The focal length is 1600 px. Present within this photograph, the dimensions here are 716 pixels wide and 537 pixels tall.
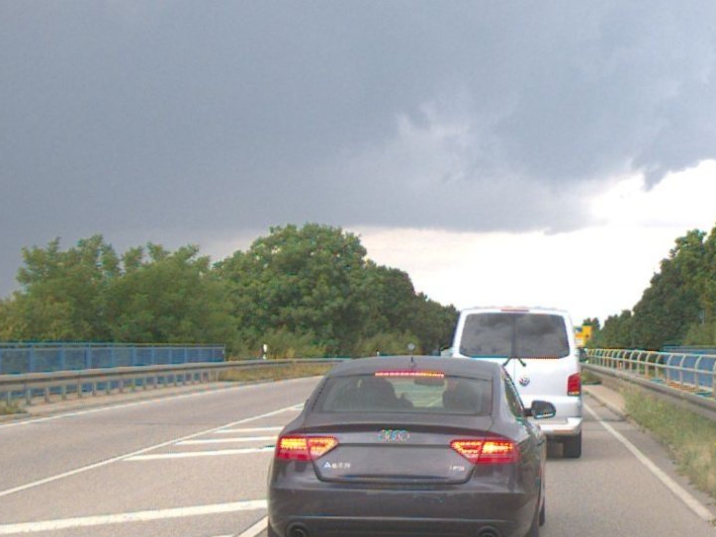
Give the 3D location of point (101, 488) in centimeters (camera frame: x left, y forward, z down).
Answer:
(264, 1685, 217)

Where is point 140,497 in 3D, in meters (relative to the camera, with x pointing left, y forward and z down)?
(2.09, 15.78, 2.13)

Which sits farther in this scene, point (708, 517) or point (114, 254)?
point (114, 254)

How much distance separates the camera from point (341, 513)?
32.5ft

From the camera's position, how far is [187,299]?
2394 inches

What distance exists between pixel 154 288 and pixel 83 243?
11.8 feet

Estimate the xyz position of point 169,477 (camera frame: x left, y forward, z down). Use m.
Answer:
(2.09, 18.15, 2.23)

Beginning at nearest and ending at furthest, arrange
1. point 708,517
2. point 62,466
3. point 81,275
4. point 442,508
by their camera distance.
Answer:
1. point 442,508
2. point 708,517
3. point 62,466
4. point 81,275

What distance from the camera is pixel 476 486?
9778mm

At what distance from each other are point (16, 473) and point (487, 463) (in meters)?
10.0

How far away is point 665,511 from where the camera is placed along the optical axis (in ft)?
47.6

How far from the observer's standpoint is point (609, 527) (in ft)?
43.5

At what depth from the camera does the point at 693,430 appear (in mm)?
21574

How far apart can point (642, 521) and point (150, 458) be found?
8.65 metres

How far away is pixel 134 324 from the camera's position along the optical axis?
57.7 m

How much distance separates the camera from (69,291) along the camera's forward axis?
5827cm

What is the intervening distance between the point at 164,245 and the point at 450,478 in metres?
53.6

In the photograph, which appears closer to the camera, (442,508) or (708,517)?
(442,508)

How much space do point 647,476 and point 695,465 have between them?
1.20m

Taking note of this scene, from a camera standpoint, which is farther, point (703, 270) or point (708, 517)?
point (703, 270)

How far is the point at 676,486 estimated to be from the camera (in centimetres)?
1713

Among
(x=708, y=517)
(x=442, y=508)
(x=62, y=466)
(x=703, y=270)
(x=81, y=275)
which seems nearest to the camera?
(x=442, y=508)

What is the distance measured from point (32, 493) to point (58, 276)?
140ft
